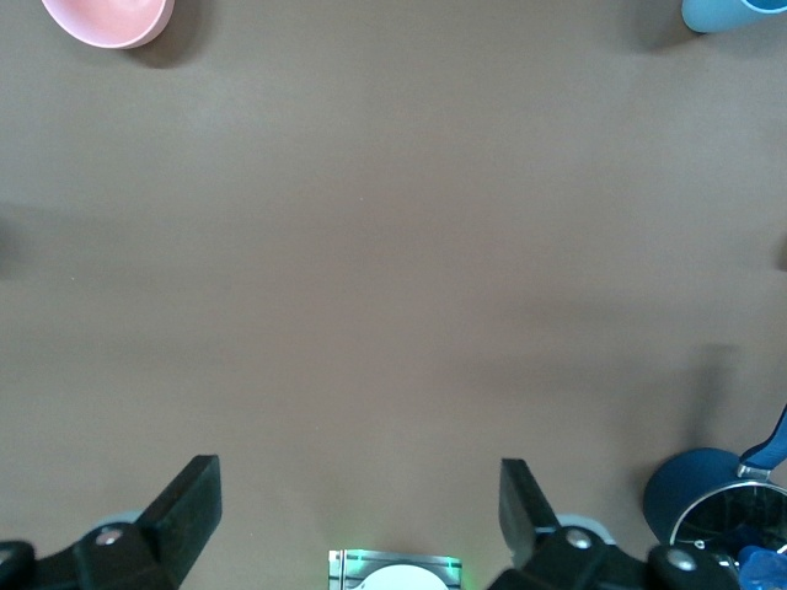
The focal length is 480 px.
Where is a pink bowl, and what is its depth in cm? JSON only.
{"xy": [102, 23], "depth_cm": 50.7}
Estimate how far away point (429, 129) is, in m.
0.548
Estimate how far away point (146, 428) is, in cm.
66.0
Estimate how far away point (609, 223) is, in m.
0.569
